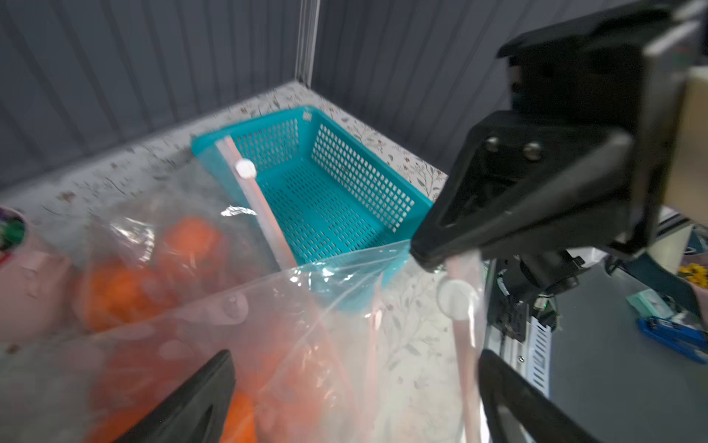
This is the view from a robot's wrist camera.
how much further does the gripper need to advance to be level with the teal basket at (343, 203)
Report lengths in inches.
about 16.6 inches
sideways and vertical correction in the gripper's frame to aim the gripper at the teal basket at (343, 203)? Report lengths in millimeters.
23 millimeters left; 119 millimeters down
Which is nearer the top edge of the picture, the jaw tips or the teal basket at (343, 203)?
the teal basket at (343, 203)
